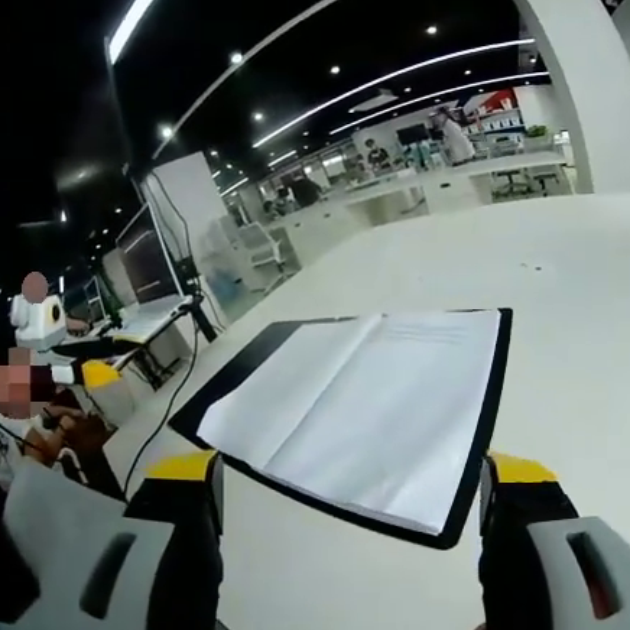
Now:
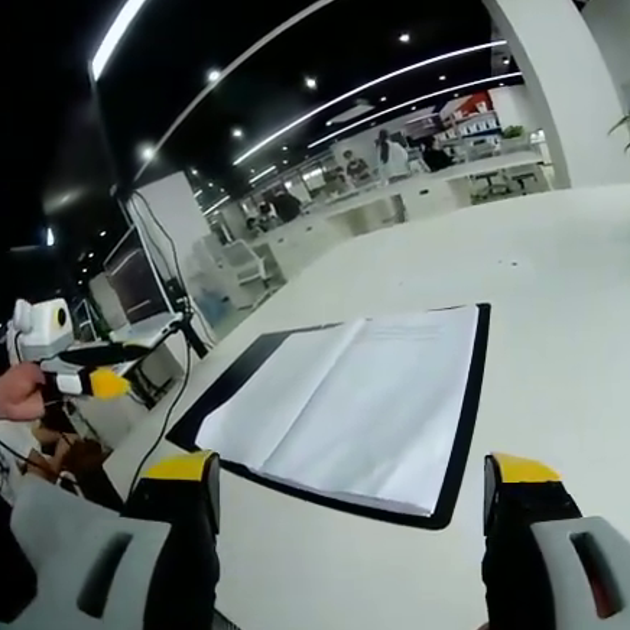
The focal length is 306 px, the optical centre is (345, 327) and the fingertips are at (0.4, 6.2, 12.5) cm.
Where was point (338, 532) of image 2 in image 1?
[343, 542]
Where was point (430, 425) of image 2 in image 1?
[445, 436]
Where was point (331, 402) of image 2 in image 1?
[342, 403]
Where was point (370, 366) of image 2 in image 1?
[385, 366]
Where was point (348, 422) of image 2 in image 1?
[359, 426]
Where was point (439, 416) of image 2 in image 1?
[456, 427]
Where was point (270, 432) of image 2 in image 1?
[276, 430]
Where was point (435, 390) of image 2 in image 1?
[453, 398]
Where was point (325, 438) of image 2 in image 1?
[334, 442]
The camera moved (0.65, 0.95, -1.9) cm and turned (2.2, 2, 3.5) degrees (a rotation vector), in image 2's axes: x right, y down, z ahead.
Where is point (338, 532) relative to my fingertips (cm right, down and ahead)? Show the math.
Same point in image 1: (343, 542)
Lens distortion: too large to triangulate
Depth ≈ 20.9 cm
Right of the camera ≈ -0.5 cm
Down from the camera ≈ 16.7 cm
Offset = (right, down, depth) − fingertips = (-0.5, 16.7, 20.9) − (0.4, 6.2, 12.5) = (-0.9, 10.5, 8.4) cm
Between the fingers? no
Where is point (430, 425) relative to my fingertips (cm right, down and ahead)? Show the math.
Same point in image 1: (445, 436)
Lens distortion: too large to triangulate
Depth ≈ 25.9 cm
Right of the camera ≈ 7.6 cm
Down from the camera ≈ 8.8 cm
Offset = (right, down, depth) − fingertips = (7.6, 8.8, 25.9) − (0.4, 6.2, 12.5) = (7.2, 2.6, 13.4) cm
Between the fingers? no
